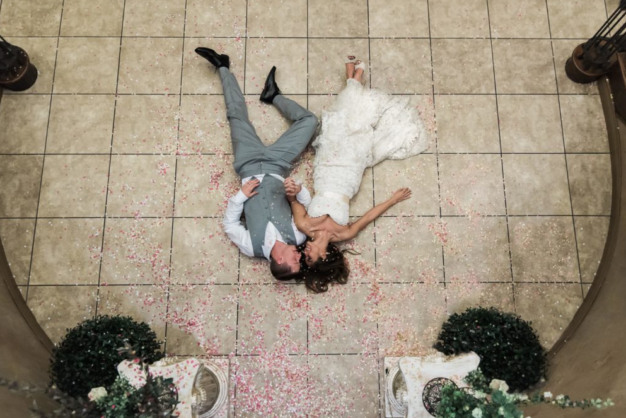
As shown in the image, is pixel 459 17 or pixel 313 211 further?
pixel 459 17

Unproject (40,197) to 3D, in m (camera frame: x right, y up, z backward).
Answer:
(-1.88, 0.08, -3.33)

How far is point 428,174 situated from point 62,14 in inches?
116

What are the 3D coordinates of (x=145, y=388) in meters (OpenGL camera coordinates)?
(-0.80, -0.86, -2.31)

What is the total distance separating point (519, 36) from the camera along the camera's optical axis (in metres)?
3.64

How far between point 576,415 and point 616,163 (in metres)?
1.74

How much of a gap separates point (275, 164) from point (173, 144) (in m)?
0.79

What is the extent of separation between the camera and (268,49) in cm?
357

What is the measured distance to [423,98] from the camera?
3516 mm

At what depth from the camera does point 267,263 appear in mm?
3268

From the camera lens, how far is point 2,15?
3598 millimetres

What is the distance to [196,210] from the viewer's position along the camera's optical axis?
10.9 ft

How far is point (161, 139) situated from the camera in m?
3.43

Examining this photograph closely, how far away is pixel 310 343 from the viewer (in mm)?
3172

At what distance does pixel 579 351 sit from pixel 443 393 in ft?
3.64

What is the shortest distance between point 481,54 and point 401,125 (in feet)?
2.88

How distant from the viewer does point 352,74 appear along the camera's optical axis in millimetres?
3422

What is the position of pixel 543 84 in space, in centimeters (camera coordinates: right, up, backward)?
(169, 91, -357)

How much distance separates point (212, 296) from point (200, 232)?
0.44 m
